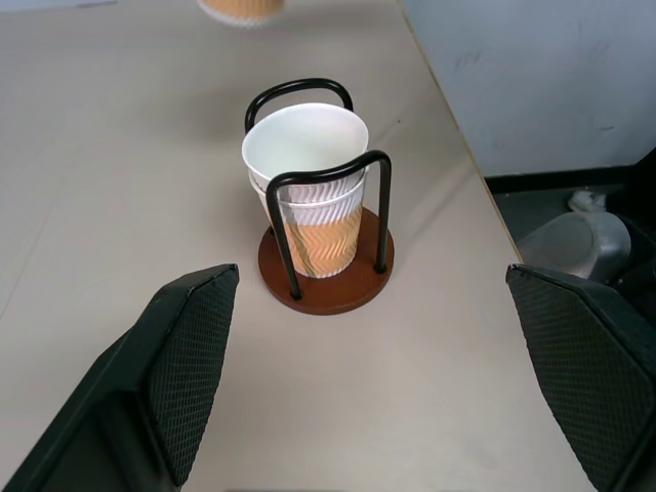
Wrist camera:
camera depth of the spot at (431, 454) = 9.0 in.
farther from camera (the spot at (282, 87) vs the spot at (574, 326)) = The spot at (282, 87).
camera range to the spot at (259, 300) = 11.5 in.
